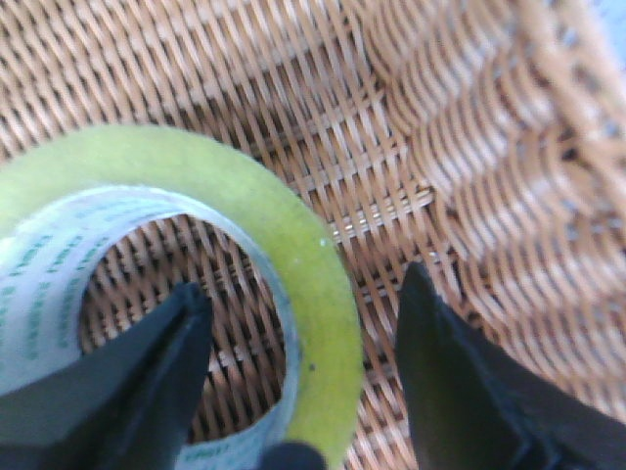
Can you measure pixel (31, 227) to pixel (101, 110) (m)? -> Roughly 0.070 metres.
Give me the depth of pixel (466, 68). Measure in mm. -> 130 millimetres, roughly.
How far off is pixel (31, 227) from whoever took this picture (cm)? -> Approximately 12.4 centimetres.
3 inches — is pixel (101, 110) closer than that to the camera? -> Nope.
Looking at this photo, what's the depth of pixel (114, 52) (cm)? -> The camera is 17.8 centimetres from pixel (114, 52).
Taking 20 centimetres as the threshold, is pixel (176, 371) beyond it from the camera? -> Nope.
